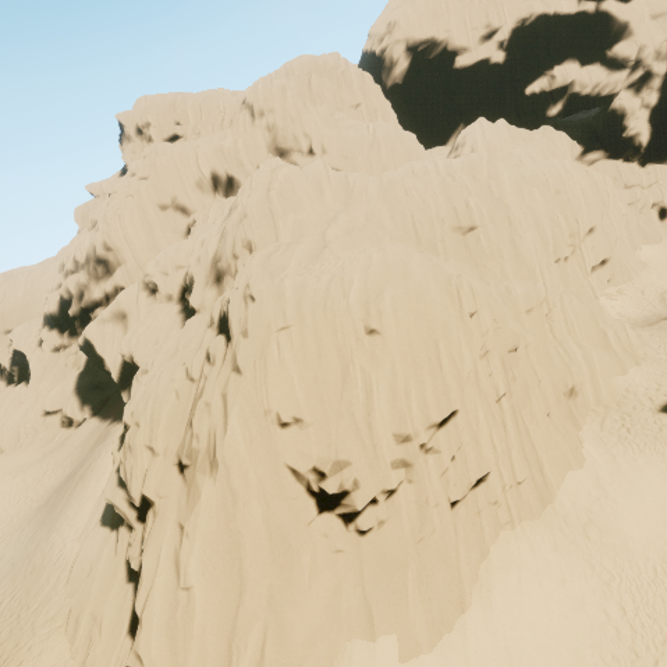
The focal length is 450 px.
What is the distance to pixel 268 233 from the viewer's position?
21.0 m

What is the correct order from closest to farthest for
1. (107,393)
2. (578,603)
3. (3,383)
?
(578,603), (107,393), (3,383)

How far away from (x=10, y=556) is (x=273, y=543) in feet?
54.6

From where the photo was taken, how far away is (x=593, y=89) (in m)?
44.8

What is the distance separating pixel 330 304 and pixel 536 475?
10.3 metres

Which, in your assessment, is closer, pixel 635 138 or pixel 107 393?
pixel 107 393

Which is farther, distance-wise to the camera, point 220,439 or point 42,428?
point 42,428

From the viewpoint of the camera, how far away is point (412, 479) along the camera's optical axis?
13.7 meters

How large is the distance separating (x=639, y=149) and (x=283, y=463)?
159ft

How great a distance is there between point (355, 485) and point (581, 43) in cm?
5349

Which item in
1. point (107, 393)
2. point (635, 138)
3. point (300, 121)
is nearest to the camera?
point (107, 393)

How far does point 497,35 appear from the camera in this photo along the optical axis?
4962 cm

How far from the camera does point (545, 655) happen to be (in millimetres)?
11575

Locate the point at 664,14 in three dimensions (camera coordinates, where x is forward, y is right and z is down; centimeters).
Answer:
(4202, 3072, -2934)

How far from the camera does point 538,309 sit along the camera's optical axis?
23132 millimetres

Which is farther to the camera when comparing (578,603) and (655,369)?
(655,369)

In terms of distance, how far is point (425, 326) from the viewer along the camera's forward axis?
14.5 m

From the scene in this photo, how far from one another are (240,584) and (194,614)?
4.49 ft

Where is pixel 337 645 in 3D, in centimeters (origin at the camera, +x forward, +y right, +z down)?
(1167, 13, 856)

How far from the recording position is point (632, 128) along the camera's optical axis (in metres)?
43.0

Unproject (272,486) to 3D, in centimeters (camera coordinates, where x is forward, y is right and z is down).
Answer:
(1357, -187, 477)

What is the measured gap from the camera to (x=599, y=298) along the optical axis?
103 ft

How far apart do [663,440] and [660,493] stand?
11.3 feet
